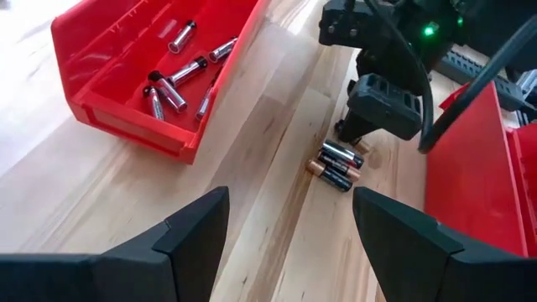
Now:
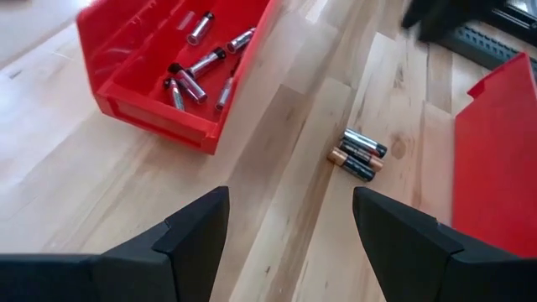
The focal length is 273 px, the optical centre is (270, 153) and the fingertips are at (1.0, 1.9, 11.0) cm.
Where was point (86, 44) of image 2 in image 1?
[60, 51]
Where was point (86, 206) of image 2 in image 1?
[59, 215]
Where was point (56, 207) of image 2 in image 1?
[26, 215]
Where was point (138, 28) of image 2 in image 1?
[117, 36]
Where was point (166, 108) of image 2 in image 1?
[144, 117]
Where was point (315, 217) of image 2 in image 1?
[292, 228]
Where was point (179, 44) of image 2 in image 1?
[160, 52]
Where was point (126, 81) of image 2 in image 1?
[103, 89]
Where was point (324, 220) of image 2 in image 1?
[302, 231]
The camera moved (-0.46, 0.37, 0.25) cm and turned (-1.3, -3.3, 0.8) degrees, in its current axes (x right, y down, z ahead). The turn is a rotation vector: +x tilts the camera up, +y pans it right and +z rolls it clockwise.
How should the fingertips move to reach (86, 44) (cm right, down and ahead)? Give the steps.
In image 1: (60, 51)
Lens distortion: small
Corrected for the turn = (60, 51) rotated by (1.3, 3.3, -0.8) degrees = (81, 51)
Parallax in y = 51 - 44 = 7 px, too small to triangulate
Depth by eye: about 16.8 cm
Right of the camera: about -11.5 cm
Down from the camera: about -6.8 cm
From the fingertips = (right, down, depth) - fingertips = (-11.5, -6.8, 16.8) - (1.0, 1.9, 11.0) = (-12.5, -8.7, 5.8) cm
Would closing now pinch that exact spot? no
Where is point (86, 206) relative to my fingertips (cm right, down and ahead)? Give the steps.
In image 1: (59, 215)
Lens distortion: small
Corrected for the turn = (59, 215) rotated by (1.3, 3.3, -0.8) degrees = (85, 209)
Parallax in y = 209 - 206 = 3 px, too small to triangulate
Depth by eye: about 20.3 cm
Right of the camera = (x - centre x) * depth / focal length = (86 - 270) * 20.3 / 273 = -13.7 cm
Down from the camera = (y - centre y) * depth / focal length = (206 - 153) * 20.3 / 273 = 3.9 cm
From the fingertips = (right, down, depth) - fingertips = (-13.7, 3.9, 20.3) - (1.0, 1.9, 11.0) = (-14.7, 2.0, 9.3) cm
Would closing now pinch that exact spot? no
